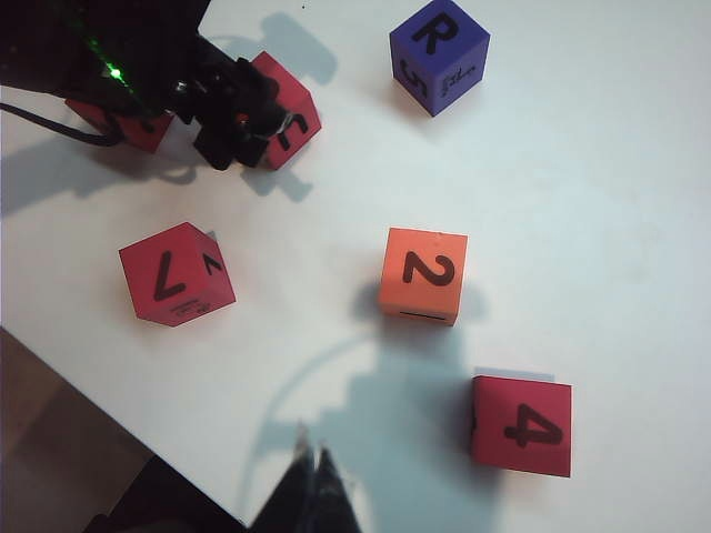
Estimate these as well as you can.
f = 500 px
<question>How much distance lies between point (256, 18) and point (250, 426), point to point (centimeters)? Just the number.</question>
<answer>33.7</answer>
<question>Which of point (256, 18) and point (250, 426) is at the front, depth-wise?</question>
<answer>point (250, 426)</answer>
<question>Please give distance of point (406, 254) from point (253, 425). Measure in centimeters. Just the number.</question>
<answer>16.0</answer>
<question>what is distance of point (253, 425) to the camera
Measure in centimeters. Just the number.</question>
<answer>35.2</answer>
